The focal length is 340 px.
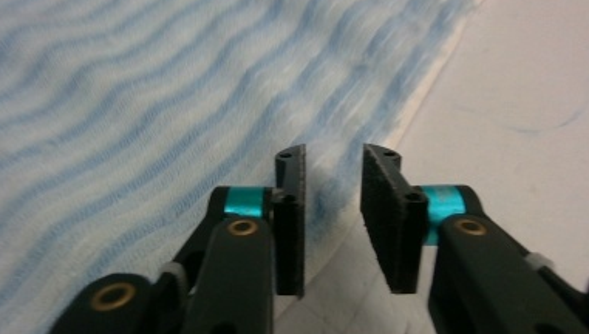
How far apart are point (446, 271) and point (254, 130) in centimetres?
9.1

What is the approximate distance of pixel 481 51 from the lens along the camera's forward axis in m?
0.164

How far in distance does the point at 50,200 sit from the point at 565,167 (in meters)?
0.194

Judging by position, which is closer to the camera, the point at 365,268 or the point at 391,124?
the point at 365,268

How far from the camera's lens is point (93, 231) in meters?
0.113

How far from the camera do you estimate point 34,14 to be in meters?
0.166

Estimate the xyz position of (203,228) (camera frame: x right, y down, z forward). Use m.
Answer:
(-0.020, 0.013, 0.074)

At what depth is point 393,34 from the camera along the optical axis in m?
0.168

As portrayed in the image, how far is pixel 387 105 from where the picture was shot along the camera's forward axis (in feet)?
0.474

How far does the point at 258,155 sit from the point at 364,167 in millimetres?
45

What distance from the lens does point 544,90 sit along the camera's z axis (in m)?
0.153

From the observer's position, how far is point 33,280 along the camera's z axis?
0.104 meters

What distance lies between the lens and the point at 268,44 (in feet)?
0.530

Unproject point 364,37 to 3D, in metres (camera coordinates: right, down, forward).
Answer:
(0.035, -0.065, 0.166)

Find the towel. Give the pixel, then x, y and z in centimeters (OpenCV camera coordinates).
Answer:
[127,93], at (-7.1, -3.1, 14.3)

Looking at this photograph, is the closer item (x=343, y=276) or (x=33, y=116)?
(x=343, y=276)

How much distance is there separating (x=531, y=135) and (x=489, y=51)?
0.051 m
